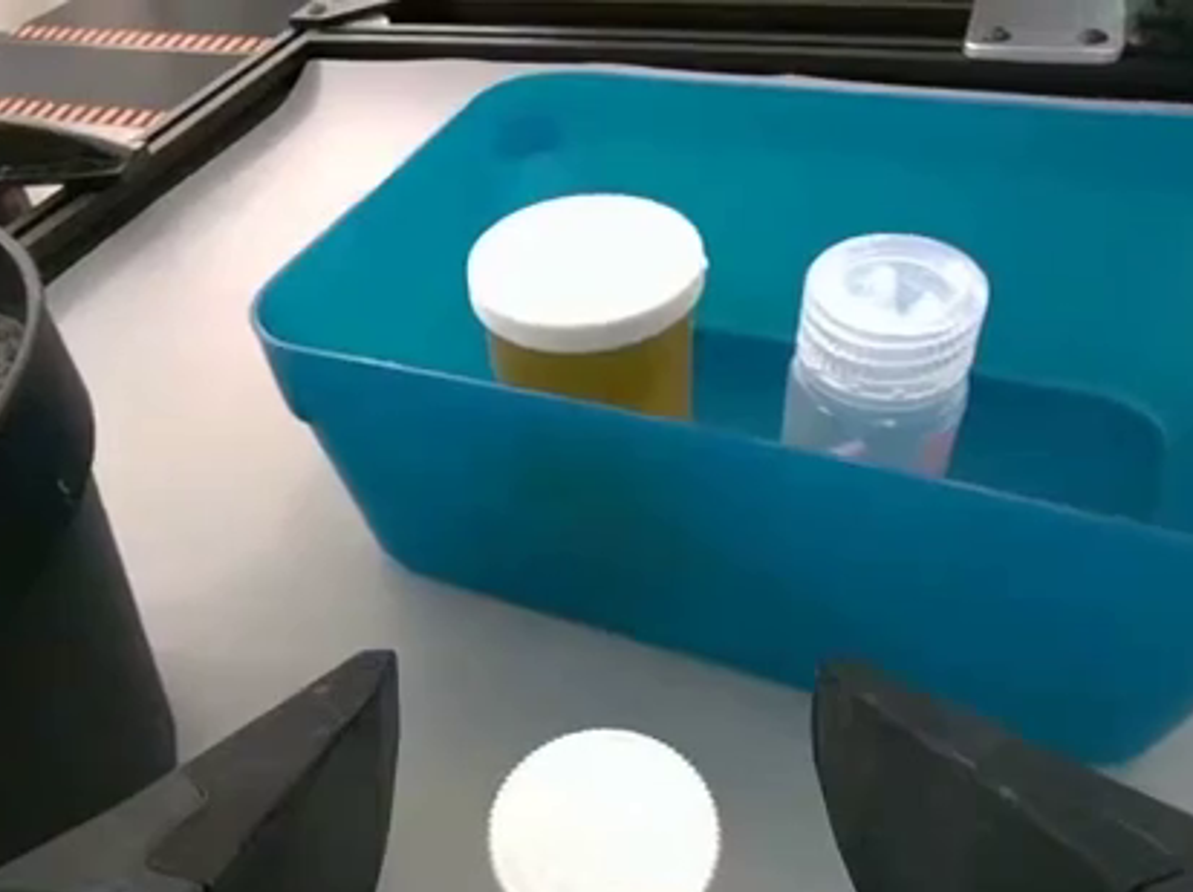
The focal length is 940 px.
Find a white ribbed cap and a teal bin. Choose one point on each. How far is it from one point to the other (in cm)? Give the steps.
White ribbed cap: pixel (896, 290), depth: about 16.7 cm
Teal bin: pixel (1180, 500), depth: about 19.8 cm
Gap across the image: about 8.2 cm
Depth gap = 19.8 - 16.7 = 3.1 cm
Straight-line distance = sqrt(gap across the image^2 + depth gap^2) = sqrt(8.2^2 + 3.1^2) = 8.8 cm
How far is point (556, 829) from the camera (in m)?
0.10
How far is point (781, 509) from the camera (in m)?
0.15
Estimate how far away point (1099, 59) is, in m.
0.32
